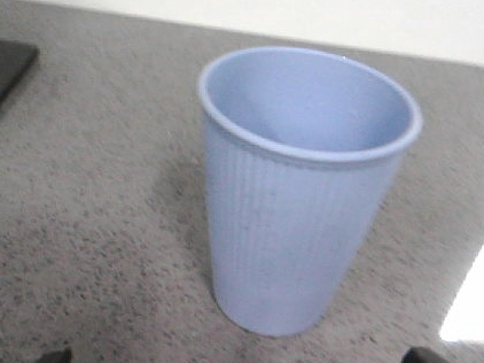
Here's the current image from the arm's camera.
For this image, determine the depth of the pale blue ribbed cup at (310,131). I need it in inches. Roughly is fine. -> 10 inches
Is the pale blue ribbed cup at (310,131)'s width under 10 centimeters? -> yes
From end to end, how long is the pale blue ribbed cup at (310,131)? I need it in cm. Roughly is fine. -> 11 centimeters
